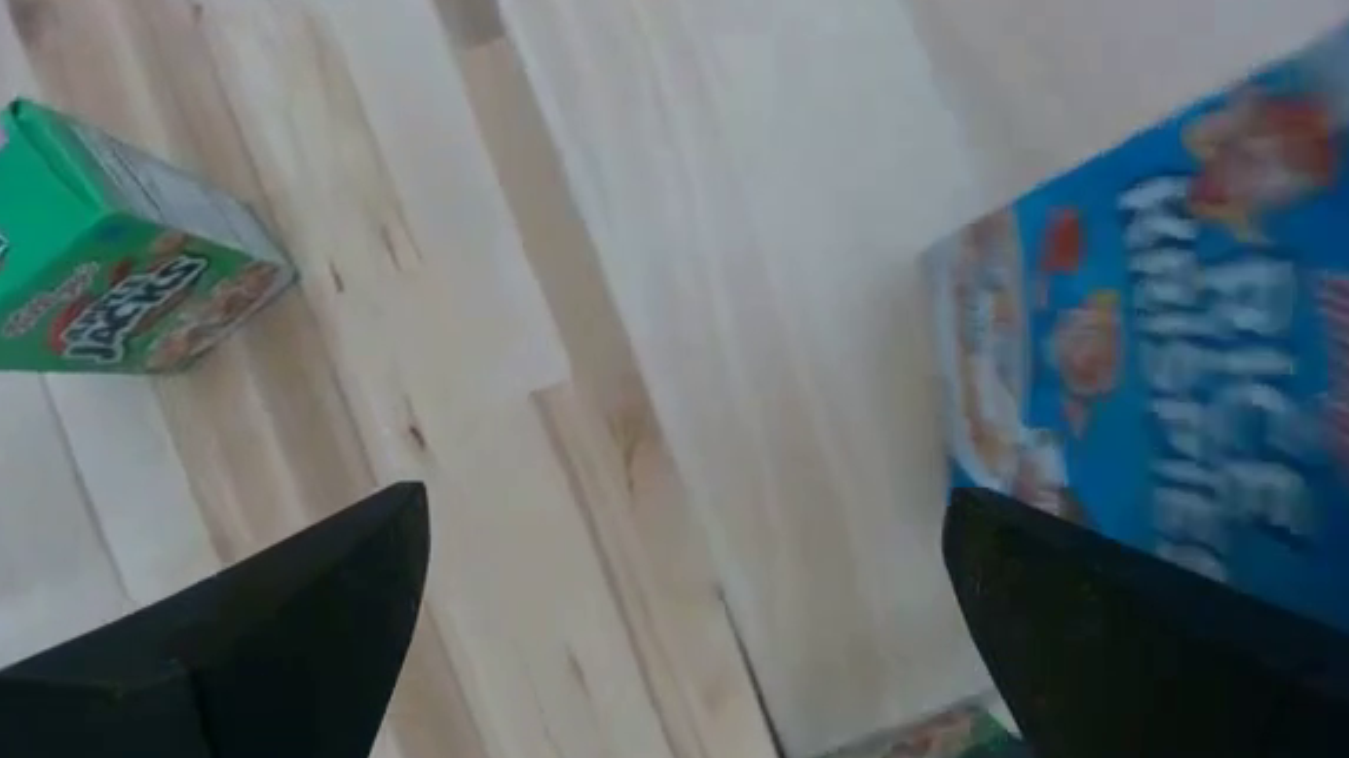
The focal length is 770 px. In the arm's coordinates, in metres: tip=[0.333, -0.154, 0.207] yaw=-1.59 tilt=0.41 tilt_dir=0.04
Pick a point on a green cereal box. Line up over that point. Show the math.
Green cereal box: at (60, 255)
Where the gripper would land: (676, 484)
Error right in the picture ≈ -0.171 m
Error up in the picture ≈ 0.060 m
Picture right, in the arm's axes = (cos(yaw), sin(yaw)) = (cos(-1.59), sin(-1.59)) = (-0.019, -1.000)
Picture up, in the arm's axes = (-sin(yaw), cos(yaw)) = (1.000, -0.019)
Move = error right * picture right + error up * picture up = -0.171 * (-0.019, -1.000) + 0.060 * (1.000, -0.019) = (0.063, 0.170) m
New position = tip + move = (0.333, -0.154) + (0.063, 0.170) = (0.396, 0.016) m
Length of the move = sqrt(0.063^2 + 0.170^2) = 0.181 m
Already lined up (within 0.02 m)? 0.181 >= 0.02, so no
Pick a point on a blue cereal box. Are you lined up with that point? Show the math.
Blue cereal box: at (1147, 300)
Where the gripper would land: (676, 484)
Error right in the picture ≈ 0.061 m
Error up in the picture ≈ 0.030 m
Picture right, in the arm's axes = (cos(yaw), sin(yaw)) = (cos(-1.59), sin(-1.59)) = (-0.019, -1.000)
Picture up, in the arm's axes = (-sin(yaw), cos(yaw)) = (1.000, -0.019)
Move = error right * picture right + error up * picture up = 0.061 * (-0.019, -1.000) + 0.030 * (1.000, -0.019) = (0.029, -0.062) m
New position = tip + move = (0.333, -0.154) + (0.029, -0.062) = (0.362, -0.216) m
Length of the move = sqrt(0.029^2 + (-0.062)^2) = 0.068 m
Lined up (within 0.02 m)? 0.068 >= 0.02, so no
